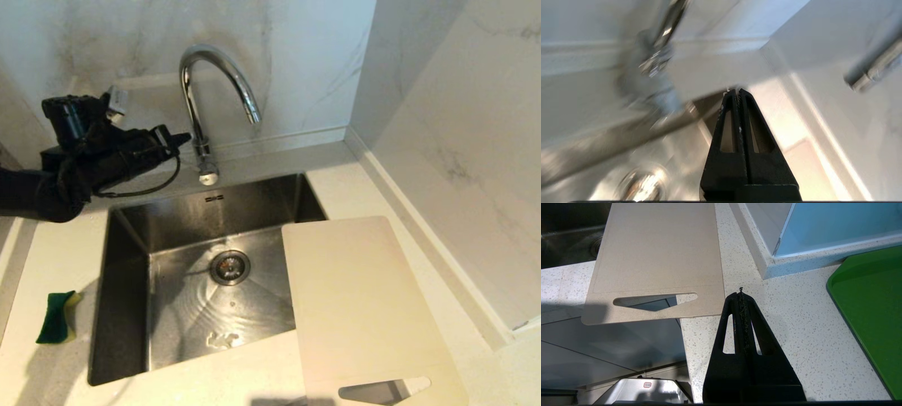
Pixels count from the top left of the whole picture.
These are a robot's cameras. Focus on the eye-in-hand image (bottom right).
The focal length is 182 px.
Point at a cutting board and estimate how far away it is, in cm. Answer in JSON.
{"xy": [659, 253], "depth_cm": 38.2}
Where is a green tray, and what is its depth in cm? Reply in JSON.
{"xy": [871, 302], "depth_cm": 36.3}
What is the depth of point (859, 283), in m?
0.39
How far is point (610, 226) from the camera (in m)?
0.42
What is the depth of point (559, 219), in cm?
63.6
